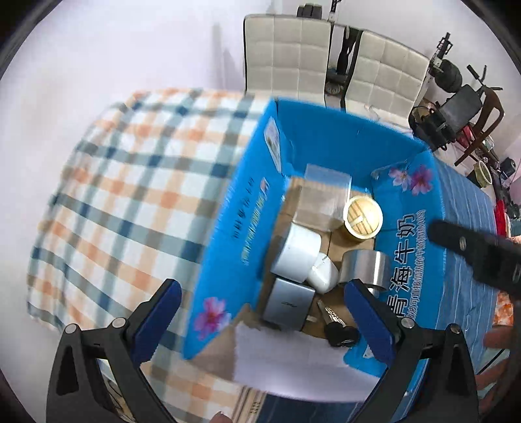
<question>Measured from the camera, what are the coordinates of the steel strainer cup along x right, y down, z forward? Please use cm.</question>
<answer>(13.0, 6.1, 21.9)</answer>
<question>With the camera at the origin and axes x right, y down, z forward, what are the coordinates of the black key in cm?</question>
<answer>(10.6, 15.2, 22.9)</answer>
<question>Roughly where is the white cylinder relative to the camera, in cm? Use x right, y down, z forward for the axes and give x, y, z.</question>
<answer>(4.0, 3.6, 22.4)</answer>
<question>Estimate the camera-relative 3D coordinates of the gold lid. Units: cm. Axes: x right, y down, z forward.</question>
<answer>(14.8, -0.3, 26.5)</answer>
